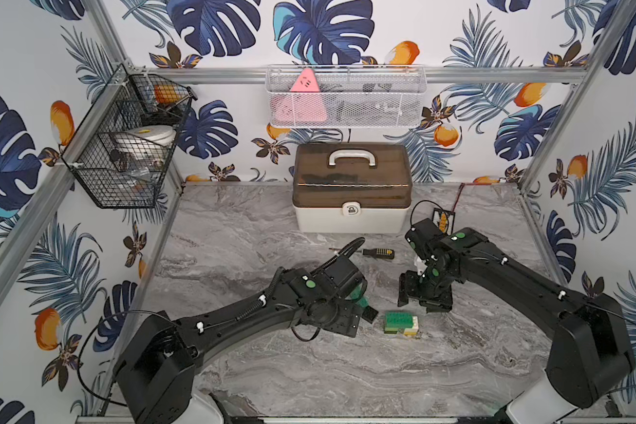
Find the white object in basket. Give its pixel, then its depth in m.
(154, 137), 0.819 m
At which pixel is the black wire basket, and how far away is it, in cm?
(124, 151), 82.1 cm
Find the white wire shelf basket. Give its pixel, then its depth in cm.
(349, 96), 95.4 cm
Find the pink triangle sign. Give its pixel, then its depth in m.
(304, 99), 0.946 m
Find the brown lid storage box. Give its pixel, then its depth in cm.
(337, 188), 94.5 cm
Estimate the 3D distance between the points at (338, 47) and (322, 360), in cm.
77.0
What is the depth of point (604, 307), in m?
0.464
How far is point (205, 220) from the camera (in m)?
1.145
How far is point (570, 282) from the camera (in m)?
1.044
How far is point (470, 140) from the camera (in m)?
1.130
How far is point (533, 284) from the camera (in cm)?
52.0
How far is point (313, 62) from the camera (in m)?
0.941
